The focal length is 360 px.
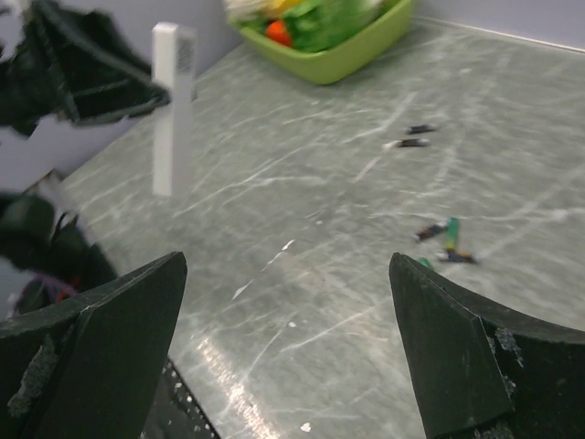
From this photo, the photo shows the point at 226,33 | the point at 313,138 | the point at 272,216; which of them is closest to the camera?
the point at 272,216

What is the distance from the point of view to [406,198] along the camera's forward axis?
0.476 meters

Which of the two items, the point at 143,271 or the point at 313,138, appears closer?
the point at 143,271

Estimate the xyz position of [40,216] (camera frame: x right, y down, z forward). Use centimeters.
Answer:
(-34.9, -0.2, 48.0)

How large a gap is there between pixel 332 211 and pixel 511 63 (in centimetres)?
37.7

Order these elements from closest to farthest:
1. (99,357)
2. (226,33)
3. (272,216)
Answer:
(99,357)
(272,216)
(226,33)

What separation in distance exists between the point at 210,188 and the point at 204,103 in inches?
9.68

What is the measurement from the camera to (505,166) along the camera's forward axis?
18.12 inches

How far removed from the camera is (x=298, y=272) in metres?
0.459

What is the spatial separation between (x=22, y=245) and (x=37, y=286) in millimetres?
135

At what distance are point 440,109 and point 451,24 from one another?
234 millimetres

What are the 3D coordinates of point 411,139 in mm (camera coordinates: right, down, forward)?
(166, -115, 529)

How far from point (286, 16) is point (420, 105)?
10.21 inches

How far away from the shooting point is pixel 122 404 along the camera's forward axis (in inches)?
3.87

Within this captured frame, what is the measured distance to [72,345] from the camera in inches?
3.03

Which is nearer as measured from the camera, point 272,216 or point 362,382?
point 362,382

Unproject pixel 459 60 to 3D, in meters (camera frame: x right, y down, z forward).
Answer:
(0.268, -0.263, 0.597)

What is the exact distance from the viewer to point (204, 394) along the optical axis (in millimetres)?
404

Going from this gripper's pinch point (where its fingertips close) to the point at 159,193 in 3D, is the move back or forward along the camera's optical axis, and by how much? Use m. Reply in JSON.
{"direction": "forward", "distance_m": 0.191}

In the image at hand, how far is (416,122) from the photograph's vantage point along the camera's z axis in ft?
1.795

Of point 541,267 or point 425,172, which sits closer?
point 541,267

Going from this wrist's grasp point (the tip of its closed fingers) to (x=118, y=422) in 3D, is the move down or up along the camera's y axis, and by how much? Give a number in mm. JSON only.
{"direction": "down", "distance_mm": 37}

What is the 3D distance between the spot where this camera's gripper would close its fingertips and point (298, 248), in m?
0.330

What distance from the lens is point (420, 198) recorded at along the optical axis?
18.49 inches

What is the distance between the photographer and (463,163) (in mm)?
481

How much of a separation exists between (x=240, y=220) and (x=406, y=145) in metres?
0.266

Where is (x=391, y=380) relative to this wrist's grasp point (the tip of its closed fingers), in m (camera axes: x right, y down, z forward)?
(0.098, 0.146, 0.210)
